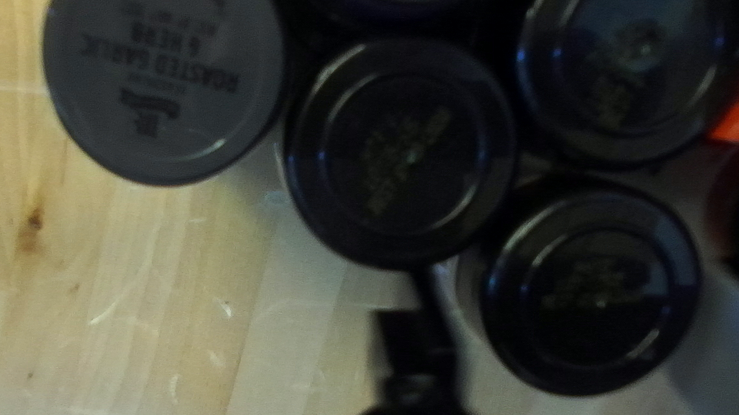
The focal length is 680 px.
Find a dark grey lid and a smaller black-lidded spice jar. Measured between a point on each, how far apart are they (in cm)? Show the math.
Dark grey lid: at (160, 39), depth ~ 11.3 cm
Smaller black-lidded spice jar: at (403, 139), depth ~ 12.4 cm
Gap across the image ~ 4.4 cm
Depth gap = 12.4 - 11.3 = 1.1 cm
Distance = sqrt(gap across the image**2 + depth gap**2) = sqrt(4.4**2 + 1.1**2) = 4.5 cm
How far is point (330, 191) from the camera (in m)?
0.13
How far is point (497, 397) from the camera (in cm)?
26.0
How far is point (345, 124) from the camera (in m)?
0.12
